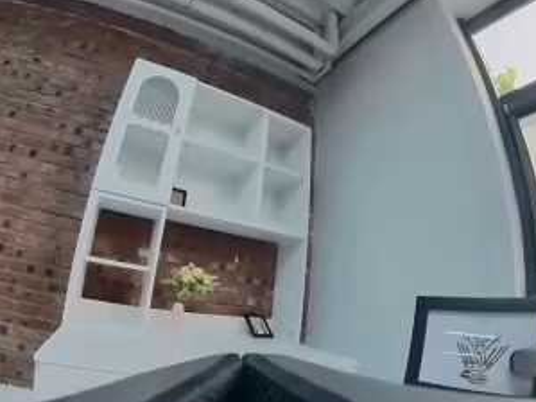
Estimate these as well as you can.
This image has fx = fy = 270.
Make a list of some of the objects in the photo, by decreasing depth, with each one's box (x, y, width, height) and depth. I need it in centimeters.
small photo frame: [246, 314, 28, 25], 127.6 cm
white shelf cabinet: [65, 61, 247, 282], 108.9 cm
white desk: [34, 310, 325, 90], 56.9 cm

